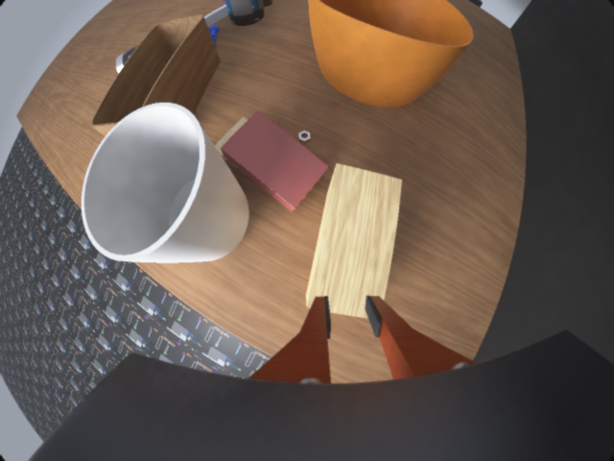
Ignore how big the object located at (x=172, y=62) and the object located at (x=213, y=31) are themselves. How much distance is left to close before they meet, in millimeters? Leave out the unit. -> 22
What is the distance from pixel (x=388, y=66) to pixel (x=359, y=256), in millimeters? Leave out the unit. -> 191
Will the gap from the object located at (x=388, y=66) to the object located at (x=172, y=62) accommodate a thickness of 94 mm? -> Yes
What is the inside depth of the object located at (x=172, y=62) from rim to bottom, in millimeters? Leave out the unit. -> 91
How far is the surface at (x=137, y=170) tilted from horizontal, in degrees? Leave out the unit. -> 88
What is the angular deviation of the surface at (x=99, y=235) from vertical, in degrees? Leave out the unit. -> 1
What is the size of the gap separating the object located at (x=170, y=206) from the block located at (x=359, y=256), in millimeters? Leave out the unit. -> 74
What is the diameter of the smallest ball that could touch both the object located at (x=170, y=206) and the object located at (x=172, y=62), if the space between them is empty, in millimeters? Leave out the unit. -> 43
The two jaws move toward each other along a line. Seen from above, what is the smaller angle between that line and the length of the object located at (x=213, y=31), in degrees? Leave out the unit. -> 78
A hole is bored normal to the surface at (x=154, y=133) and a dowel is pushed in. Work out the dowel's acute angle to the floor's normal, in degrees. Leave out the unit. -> 89
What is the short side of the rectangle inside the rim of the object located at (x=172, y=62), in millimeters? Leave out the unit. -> 86
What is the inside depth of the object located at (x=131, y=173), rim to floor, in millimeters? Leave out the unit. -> 129
